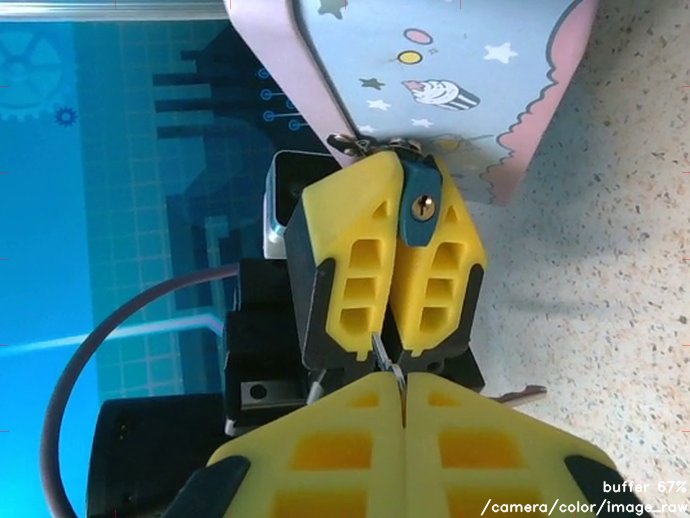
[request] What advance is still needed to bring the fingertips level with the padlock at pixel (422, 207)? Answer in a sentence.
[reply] It's 7.2cm.
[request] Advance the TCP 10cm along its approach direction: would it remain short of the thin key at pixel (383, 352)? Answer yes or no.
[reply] No.
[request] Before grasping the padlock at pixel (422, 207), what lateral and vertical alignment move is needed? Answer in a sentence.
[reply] 0.6cm right and 0.5cm up should do it.
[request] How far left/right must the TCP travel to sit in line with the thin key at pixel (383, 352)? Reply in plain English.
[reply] 0.7cm left to line up with the thin key at pixel (383, 352).
